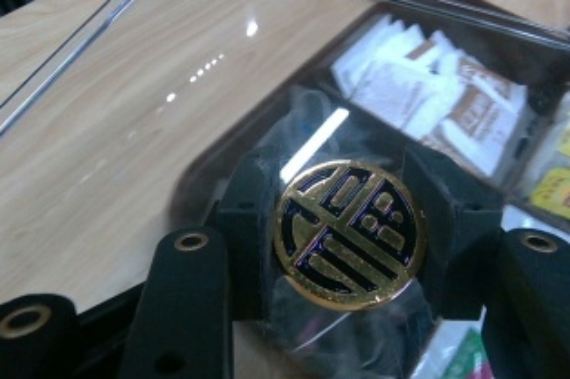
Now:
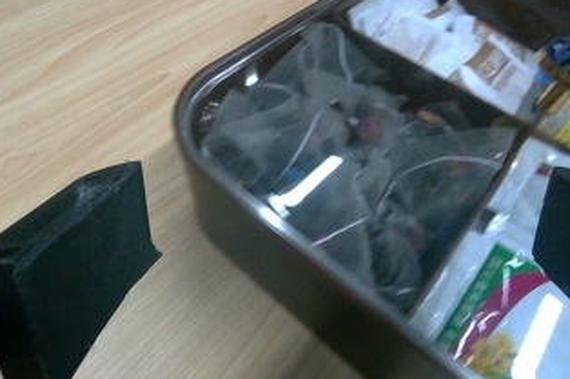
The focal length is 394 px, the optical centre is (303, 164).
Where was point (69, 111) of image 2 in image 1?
[69, 179]
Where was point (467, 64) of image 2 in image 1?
[449, 117]
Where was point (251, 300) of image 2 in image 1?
[252, 367]
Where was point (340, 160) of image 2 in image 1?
hidden
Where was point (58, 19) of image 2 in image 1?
[49, 74]
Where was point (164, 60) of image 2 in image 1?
[155, 115]
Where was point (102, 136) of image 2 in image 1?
[103, 205]
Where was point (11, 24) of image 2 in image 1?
[4, 84]
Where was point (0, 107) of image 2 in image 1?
[4, 180]
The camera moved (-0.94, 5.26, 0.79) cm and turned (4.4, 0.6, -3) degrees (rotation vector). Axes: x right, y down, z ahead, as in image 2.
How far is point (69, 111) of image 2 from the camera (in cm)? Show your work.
In image 1: (69, 179)
Lens distortion: small
With the camera's turn undone = (69, 179) rotated by (-4.4, -0.6, 3) degrees = (61, 197)
Parallax in y = 197 - 111 = 86 px
Pixels from centre = 197 - 164 = 33 px
Depth = (focal length × move down - pixels from centre × move ahead) / parallax = (394 × 5.26 - 33 × 0.79) / 86 = (2072.44 - 26.07) / 86 = 2046.37 / 86 = 23.8 cm
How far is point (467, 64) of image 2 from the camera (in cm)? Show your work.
In image 1: (449, 117)
Lens distortion: small
With the camera's turn undone = (449, 117) rotated by (-4.4, -0.6, 3) degrees = (445, 155)
Parallax in y = 155 - 64 = 91 px
Pixels from centre = 155 - 164 = -9 px
Depth = (focal length × move down - pixels from centre × move ahead) / parallax = (394 × 5.26 - (-9) × 0.79) / 91 = (2072.44 - (-7.11)) / 91 = 2079.55 / 91 = 22.9 cm
